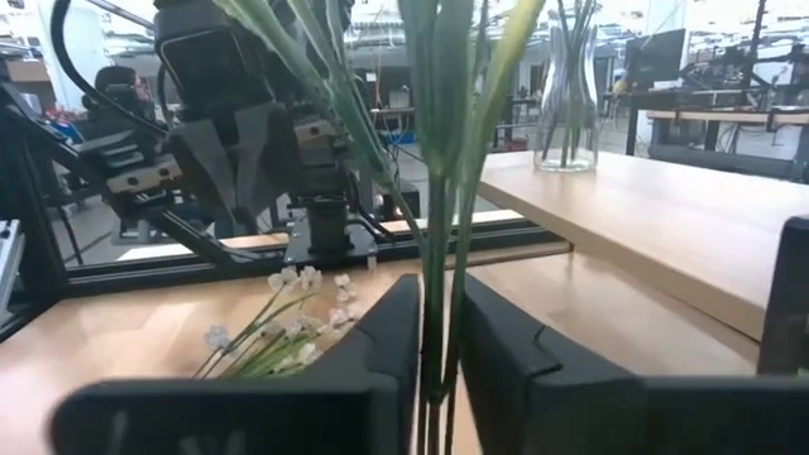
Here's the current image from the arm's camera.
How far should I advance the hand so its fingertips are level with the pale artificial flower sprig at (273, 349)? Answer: Approximately 22.0 centimetres.
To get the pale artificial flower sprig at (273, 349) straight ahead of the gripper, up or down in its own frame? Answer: Shift down.
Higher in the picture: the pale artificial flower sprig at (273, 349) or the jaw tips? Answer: In the picture, the jaw tips appear higher than the pale artificial flower sprig at (273, 349).
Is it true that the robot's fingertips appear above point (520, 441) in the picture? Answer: Yes.
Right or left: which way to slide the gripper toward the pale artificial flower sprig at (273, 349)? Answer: Looks like left.
